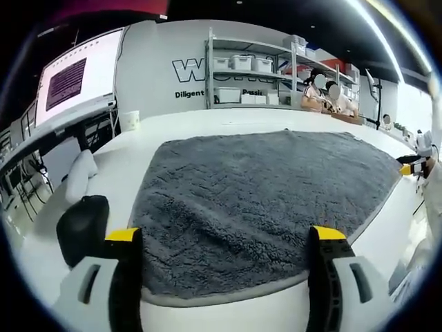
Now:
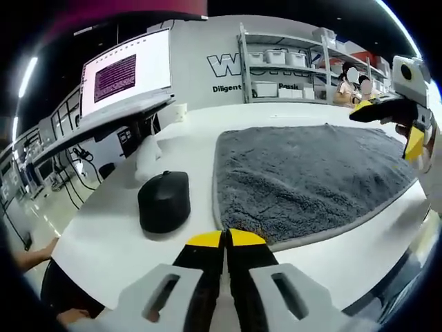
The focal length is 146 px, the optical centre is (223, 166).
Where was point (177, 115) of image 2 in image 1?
[128, 123]
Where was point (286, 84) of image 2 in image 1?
[250, 90]
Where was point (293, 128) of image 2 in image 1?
[246, 136]
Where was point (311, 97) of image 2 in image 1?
[275, 103]
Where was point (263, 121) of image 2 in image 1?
[214, 128]
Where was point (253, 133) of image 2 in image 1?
[194, 143]
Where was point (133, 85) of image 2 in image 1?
[79, 92]
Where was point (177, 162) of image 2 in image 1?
[110, 181]
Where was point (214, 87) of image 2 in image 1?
[177, 93]
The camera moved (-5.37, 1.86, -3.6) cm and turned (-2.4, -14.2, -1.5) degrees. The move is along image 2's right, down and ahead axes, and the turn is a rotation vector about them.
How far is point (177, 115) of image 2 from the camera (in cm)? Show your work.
Match in image 1: (128, 123)
Lens distortion: too large to triangulate
Depth by eye: about 65.6 cm
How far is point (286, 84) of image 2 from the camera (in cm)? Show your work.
Match in image 1: (250, 90)
Lens distortion: too large to triangulate
Depth by eye: about 240.7 cm
